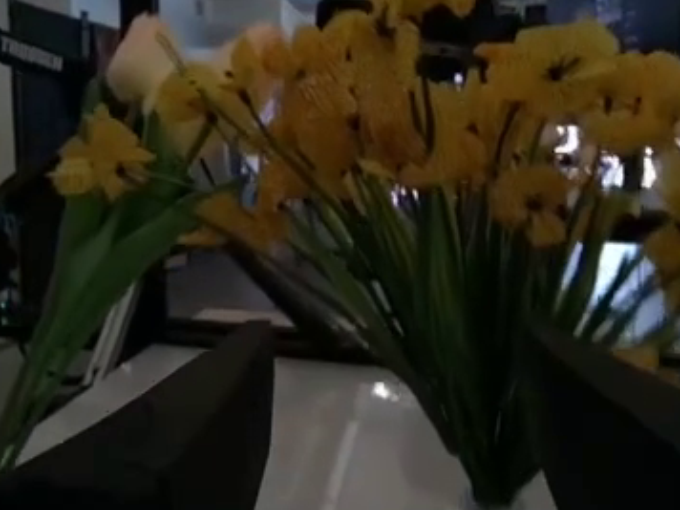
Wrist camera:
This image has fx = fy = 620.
depth of the spot at x=335, y=117 - 22 cm.
the spot at x=42, y=128 depth - 319 cm.
the spot at x=509, y=358 range from camera - 24 cm.
